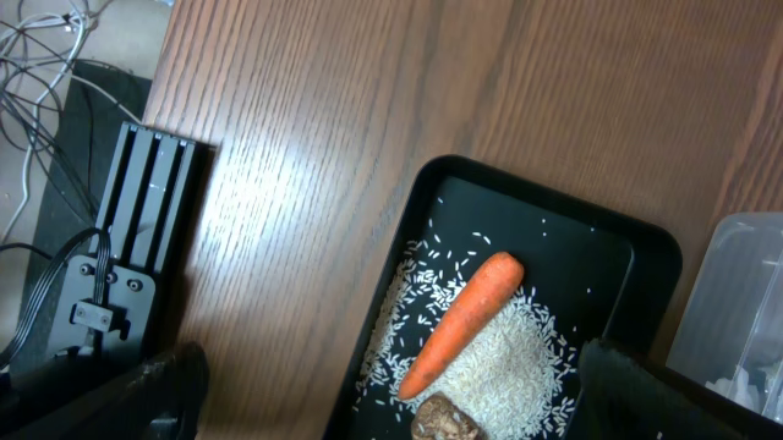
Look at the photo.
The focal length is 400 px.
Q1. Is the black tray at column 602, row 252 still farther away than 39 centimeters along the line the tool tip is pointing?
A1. no

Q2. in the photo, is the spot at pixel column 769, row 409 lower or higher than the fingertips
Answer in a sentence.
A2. The spot at pixel column 769, row 409 is lower in the photo.

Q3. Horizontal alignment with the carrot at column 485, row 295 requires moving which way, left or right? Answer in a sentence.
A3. With the gripper as reference, the carrot at column 485, row 295 sits to the right.

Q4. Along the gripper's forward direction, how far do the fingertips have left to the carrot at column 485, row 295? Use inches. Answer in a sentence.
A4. Depth-wise, along the approach, the carrot at column 485, row 295 lies in front of the fingers by 6.1 inches.

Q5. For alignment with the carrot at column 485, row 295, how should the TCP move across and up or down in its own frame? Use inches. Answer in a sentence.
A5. The in-plane displacement from the gripper axis to the carrot at column 485, row 295 amounts to 2.5 inches to the right and 3.8 inches down.

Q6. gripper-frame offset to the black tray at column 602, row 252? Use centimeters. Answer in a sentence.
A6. In gripper coordinates, the offset from the fingertips to the black tray at column 602, row 252 is 15.7 centimeters to the right, 8.0 centimeters down and 18.7 centimeters forward.

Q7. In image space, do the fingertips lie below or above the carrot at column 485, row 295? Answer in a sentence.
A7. The fingertips appear below the carrot at column 485, row 295 in the 2D image.

